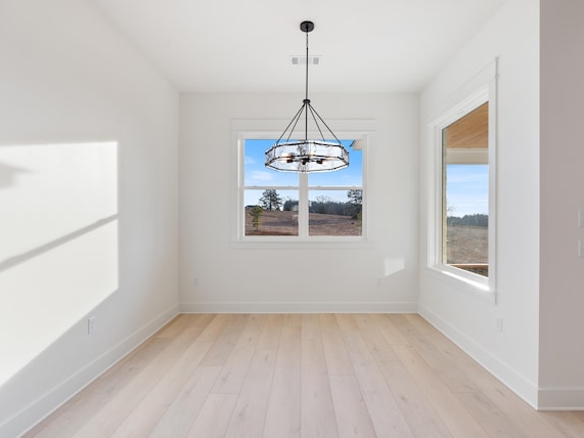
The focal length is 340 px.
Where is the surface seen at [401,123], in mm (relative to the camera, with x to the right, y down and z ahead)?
(1447, -1263, 4432)

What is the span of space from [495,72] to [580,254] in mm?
1527

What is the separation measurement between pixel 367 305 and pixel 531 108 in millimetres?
2939

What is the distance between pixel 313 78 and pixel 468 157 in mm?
1933

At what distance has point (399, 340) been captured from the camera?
345cm

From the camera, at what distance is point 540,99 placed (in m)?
2.18

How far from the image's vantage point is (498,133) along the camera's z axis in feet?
8.76

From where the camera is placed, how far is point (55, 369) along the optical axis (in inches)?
89.6

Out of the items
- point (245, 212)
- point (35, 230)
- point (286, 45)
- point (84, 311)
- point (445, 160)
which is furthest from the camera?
point (245, 212)

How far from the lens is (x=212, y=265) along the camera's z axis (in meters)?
4.48

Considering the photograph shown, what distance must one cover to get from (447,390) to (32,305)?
9.25 feet

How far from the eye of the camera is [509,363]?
2.49 meters

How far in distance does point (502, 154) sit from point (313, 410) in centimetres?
236

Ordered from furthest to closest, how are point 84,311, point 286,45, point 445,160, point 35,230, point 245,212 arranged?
1. point 245,212
2. point 445,160
3. point 286,45
4. point 84,311
5. point 35,230

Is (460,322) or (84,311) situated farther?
(460,322)

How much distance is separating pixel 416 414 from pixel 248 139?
3683 millimetres

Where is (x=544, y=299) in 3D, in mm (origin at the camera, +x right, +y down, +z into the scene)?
(1658, 526, 2175)

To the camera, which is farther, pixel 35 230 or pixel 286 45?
pixel 286 45

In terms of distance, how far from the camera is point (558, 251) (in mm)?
2172

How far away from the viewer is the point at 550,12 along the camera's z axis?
85.4 inches

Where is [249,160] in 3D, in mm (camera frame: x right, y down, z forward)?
(-585, -806, 4656)

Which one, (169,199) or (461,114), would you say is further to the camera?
(169,199)

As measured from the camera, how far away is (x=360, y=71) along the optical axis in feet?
12.3
